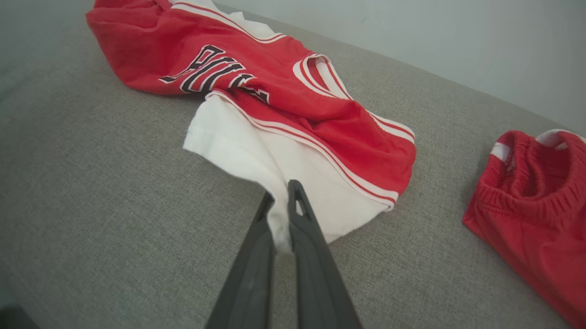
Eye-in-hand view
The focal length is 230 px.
(1) Estimate how far from the lens the spot at pixel 52,119 is. Report lengths in centimeters. Use a full sentence.
Solution: The spot at pixel 52,119 sits 18.1 cm from the camera.
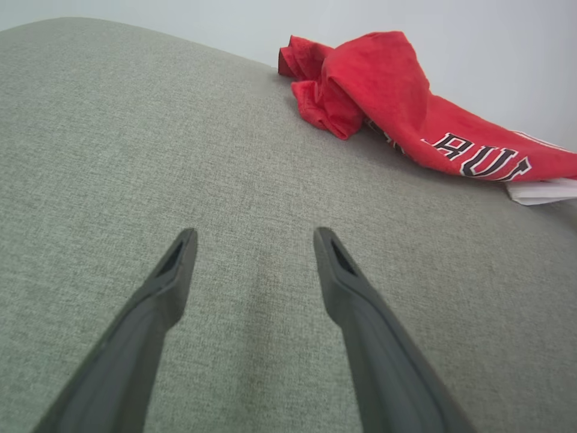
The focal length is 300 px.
(2) Estimate how far from the lens the spot at pixel 241,352 is. Report lengths in centimeters. Use a full sentence.
Solution: The spot at pixel 241,352 sits 12.9 cm from the camera.
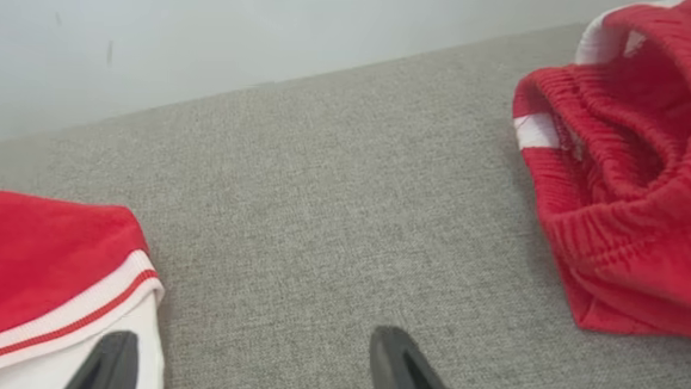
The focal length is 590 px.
(3) Estimate how far from the lens the spot at pixel 666,372 is. Report lengths in centimeters. Use a full sentence.
Solution: The spot at pixel 666,372 sits 15.2 cm from the camera.
